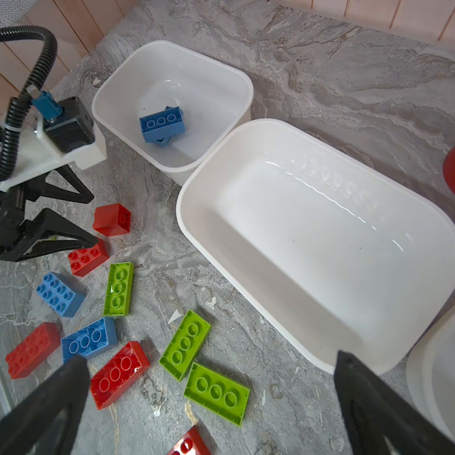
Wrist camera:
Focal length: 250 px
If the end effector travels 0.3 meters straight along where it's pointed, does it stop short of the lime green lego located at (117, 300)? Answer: no
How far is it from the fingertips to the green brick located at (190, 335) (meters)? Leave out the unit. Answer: 0.204
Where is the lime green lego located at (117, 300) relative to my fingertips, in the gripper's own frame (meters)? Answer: 0.129 left, 0.145 down and 0.194 forward
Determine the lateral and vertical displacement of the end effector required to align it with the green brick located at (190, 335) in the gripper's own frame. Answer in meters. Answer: 0.028 left and 0.145 down
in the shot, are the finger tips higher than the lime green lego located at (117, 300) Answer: no
